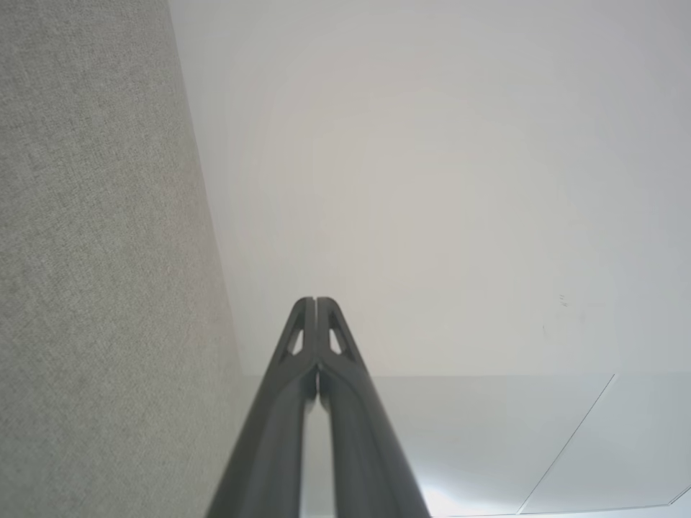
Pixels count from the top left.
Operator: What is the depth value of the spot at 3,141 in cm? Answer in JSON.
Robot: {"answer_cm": 13}
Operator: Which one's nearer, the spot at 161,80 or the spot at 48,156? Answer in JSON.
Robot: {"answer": "spot at 48,156"}
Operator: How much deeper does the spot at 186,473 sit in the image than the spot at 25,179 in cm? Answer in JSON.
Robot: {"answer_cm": 17}
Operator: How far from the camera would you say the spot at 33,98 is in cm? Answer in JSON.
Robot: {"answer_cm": 15}
